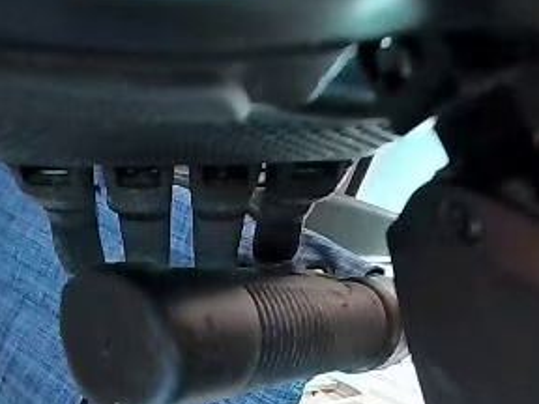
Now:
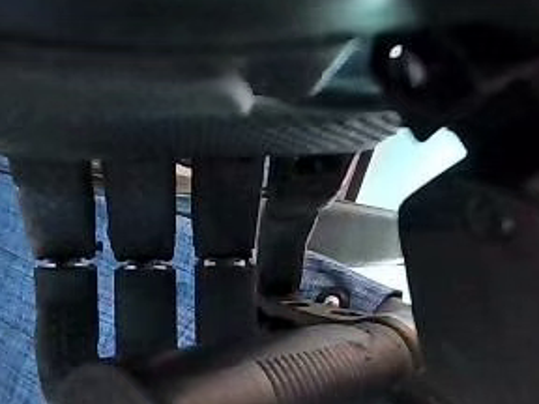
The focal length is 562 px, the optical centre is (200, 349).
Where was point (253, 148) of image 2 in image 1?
on the gripper
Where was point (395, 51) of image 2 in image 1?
on the gripper
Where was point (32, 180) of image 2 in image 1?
on the gripper
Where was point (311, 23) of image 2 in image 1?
on the gripper
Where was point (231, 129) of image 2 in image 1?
on the gripper
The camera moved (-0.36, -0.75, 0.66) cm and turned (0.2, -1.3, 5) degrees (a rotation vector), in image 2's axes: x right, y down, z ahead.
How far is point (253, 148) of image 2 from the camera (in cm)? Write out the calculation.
Same point in image 1: it moves with the camera, so can't triangulate
Depth by eye ~ 7.7 cm
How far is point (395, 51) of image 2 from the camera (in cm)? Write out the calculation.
Same point in image 1: it moves with the camera, so can't triangulate
Depth by eye ~ 5.6 cm
